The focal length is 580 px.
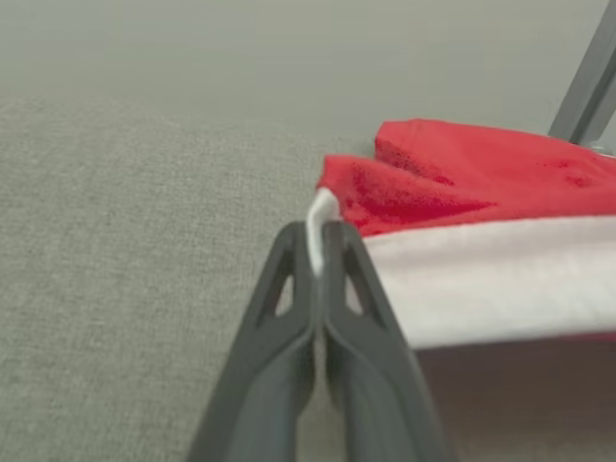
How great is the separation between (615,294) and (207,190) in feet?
0.556

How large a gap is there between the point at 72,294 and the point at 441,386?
0.116 meters

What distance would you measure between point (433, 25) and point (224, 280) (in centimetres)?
42.3

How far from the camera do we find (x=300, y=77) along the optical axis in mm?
567

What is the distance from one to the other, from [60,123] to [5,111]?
0.098 ft

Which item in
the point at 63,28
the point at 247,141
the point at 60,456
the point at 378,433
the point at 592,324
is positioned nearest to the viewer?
the point at 378,433

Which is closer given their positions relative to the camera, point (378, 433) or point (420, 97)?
point (378, 433)

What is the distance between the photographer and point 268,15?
20.82 inches

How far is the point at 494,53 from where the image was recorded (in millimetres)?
548

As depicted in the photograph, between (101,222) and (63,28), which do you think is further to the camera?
(63,28)

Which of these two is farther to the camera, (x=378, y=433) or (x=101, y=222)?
(x=101, y=222)

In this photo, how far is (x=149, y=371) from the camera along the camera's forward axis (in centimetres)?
16.3

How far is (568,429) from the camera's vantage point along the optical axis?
0.165 m

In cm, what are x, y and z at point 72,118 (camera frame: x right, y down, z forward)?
(-11.5, -5.5, 28.1)

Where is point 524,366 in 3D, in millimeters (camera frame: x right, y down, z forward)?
(68, 43, 181)

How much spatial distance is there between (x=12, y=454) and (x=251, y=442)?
0.104m

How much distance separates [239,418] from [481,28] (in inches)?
21.32

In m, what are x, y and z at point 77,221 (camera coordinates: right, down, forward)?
(-0.083, -0.003, 0.210)

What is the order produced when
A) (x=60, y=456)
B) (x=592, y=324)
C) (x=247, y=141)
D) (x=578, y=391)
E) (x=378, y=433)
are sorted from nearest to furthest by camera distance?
(x=378, y=433)
(x=592, y=324)
(x=60, y=456)
(x=578, y=391)
(x=247, y=141)

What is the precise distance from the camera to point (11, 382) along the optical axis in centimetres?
15.5

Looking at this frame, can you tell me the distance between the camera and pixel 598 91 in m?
0.577

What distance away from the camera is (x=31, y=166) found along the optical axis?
23.7cm

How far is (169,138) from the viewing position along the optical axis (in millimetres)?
275
